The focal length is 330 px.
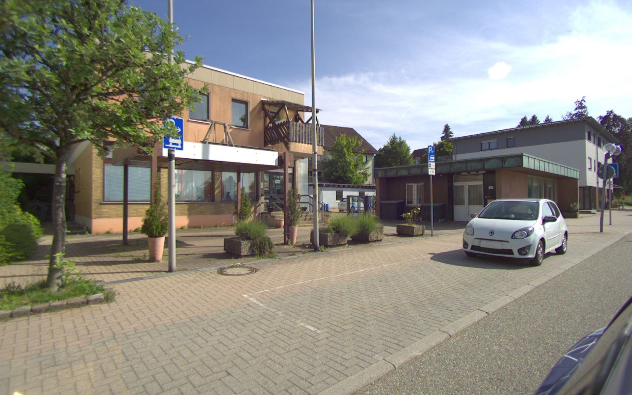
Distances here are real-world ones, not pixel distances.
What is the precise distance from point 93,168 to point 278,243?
328 inches

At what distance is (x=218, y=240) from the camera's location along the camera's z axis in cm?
1113

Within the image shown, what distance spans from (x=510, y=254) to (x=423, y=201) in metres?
15.1

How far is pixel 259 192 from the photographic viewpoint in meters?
17.7

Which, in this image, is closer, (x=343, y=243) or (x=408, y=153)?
(x=343, y=243)

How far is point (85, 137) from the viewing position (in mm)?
4109

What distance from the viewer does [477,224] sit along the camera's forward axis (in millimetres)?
7892

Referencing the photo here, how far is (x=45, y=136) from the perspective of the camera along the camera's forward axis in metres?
4.55

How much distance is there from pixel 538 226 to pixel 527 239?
0.45m

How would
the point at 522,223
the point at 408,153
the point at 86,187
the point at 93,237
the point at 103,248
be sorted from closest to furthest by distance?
the point at 522,223
the point at 103,248
the point at 93,237
the point at 86,187
the point at 408,153

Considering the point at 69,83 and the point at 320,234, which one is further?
the point at 320,234

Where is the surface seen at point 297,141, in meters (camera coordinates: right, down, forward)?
(-0.74, -2.53, 16.43)

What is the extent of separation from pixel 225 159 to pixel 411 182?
51.5 ft

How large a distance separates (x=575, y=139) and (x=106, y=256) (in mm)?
41280

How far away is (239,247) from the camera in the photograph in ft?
25.7

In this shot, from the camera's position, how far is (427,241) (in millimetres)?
10875

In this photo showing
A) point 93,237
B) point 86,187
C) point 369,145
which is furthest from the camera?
point 369,145

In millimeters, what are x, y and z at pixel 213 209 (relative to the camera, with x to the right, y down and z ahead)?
(-4799, 762, 15932)

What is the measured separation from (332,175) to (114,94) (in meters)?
39.7

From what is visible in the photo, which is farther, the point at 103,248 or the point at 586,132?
the point at 586,132

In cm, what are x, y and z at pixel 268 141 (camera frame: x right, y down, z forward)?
(-232, -268, 1749)

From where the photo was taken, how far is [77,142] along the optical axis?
450cm

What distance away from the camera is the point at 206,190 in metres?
16.3
